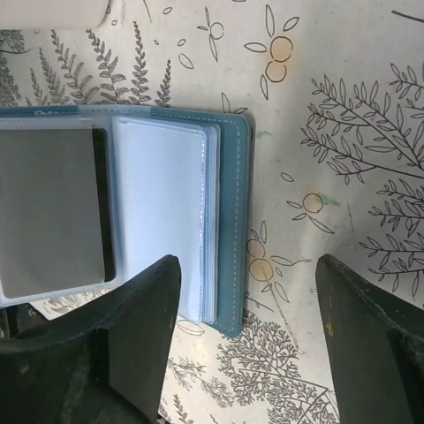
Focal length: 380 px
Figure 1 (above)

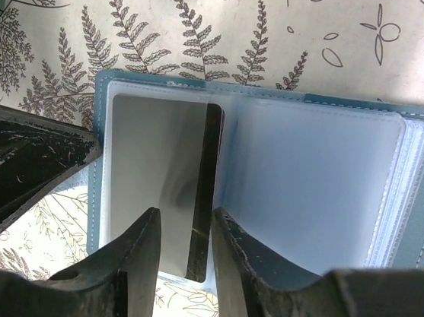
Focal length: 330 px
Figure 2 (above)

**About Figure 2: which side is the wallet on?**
Right

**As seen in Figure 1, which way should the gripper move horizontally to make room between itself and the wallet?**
Right

